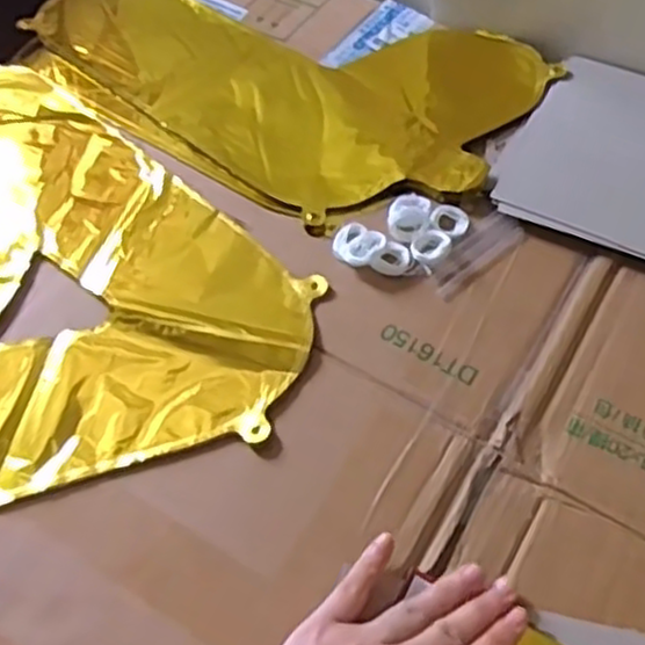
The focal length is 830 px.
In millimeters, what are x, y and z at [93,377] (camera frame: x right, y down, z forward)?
(-138, 33, 503)

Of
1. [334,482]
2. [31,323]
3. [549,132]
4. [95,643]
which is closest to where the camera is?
[95,643]

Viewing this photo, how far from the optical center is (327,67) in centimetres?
65.7

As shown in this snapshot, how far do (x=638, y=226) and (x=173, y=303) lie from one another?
316mm

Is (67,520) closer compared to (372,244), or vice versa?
(67,520)

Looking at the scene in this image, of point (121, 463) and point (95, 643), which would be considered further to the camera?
point (121, 463)

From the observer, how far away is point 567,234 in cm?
56.0

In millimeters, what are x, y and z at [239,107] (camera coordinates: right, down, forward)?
(-64, -167, 634)

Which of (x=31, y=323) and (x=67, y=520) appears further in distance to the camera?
(x=31, y=323)

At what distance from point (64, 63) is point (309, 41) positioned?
20.7 cm

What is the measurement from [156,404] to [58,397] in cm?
5.9

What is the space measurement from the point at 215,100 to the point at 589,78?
29.3 centimetres

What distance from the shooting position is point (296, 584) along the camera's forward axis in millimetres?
437

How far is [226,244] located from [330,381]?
12.4 centimetres

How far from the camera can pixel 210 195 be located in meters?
0.58

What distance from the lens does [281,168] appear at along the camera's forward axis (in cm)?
59.5

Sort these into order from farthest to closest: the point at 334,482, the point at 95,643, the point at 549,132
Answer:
the point at 549,132, the point at 334,482, the point at 95,643

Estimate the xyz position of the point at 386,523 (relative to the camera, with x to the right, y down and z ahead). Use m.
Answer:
(0.035, 0.108, 0.455)

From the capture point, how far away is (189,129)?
618mm

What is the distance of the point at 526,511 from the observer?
18.00 inches

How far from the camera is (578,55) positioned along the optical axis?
666 mm

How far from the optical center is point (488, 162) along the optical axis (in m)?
0.59

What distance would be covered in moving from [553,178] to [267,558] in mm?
326
